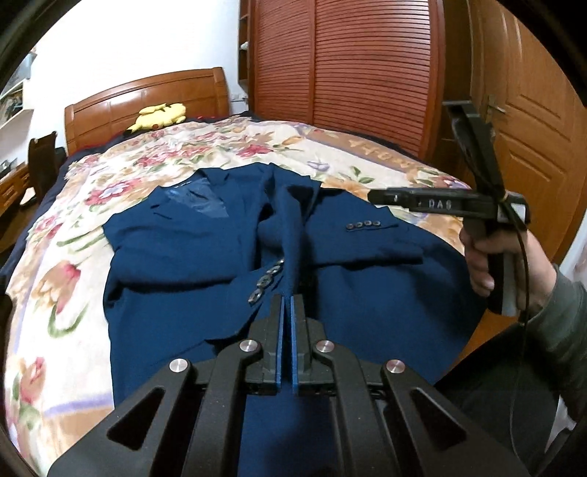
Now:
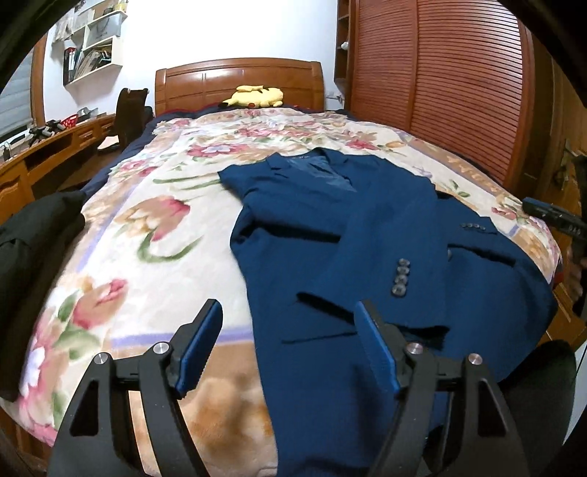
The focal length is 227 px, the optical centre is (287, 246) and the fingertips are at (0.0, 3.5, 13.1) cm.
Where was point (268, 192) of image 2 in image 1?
[129, 248]
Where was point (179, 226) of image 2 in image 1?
[73, 295]
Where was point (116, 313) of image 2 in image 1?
[43, 388]
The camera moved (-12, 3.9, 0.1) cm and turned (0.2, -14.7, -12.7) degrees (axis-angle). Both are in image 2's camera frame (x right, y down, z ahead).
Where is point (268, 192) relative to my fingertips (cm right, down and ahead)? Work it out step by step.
Same point in image 1: (129, 248)
Lens distortion: too large to triangulate
Estimated depth ~ 33.0 cm
Right of the camera ~ -2.8 cm
Down from the camera ~ -8.1 cm
Offset = (right, down, depth) - fingertips = (-2.8, -8.1, 33.0) - (0.0, 3.5, 13.1) = (-2.8, -11.6, 19.9) cm
Between the fingers? no
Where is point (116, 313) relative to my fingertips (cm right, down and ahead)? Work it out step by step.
Same point in image 1: (43, 388)
Lens distortion: too large to triangulate
Estimated depth ~ 16.9 cm
Right of the camera ~ -16.7 cm
Down from the camera ~ 6.6 cm
Offset = (right, down, depth) - fingertips = (-16.7, 6.6, 16.9) - (0.0, 3.5, 13.1) = (-16.7, 3.1, 3.8) cm
Between the fingers? no
